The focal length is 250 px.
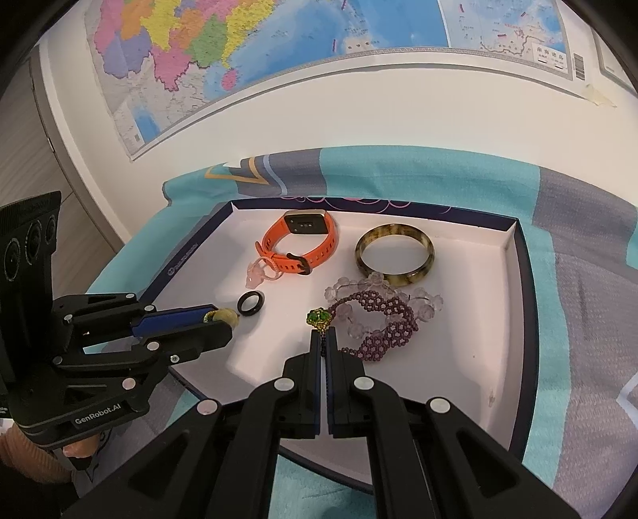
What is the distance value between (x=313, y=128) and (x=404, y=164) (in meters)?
0.123

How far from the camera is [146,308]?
12.8 cm

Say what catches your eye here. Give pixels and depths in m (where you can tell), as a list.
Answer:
- clear bead bracelet (429, 306)
- black ring (250, 304)
- brown bangle (395, 254)
- cabinet (68, 192)
- map (279, 48)
- white tray (471, 359): 0.117 m

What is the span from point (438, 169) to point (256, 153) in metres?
0.260

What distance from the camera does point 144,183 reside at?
56.7cm

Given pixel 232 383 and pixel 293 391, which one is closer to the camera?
pixel 293 391

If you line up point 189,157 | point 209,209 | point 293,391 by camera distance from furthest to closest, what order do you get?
point 189,157, point 209,209, point 293,391

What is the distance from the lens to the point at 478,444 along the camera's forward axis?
0.150 ft

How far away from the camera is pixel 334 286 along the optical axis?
0.176 meters

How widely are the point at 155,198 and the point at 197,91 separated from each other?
45.7 cm

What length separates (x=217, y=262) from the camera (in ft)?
0.793

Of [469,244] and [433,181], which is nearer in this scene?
[469,244]

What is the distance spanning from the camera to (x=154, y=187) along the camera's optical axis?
552 millimetres

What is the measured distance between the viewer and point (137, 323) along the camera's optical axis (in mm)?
118

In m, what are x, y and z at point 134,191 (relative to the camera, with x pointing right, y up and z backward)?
(-0.655, 0.297, -0.642)

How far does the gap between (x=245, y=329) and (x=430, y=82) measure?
0.923ft

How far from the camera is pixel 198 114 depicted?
12.10 inches

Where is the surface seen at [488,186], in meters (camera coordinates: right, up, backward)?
(0.172, 0.091, -0.194)
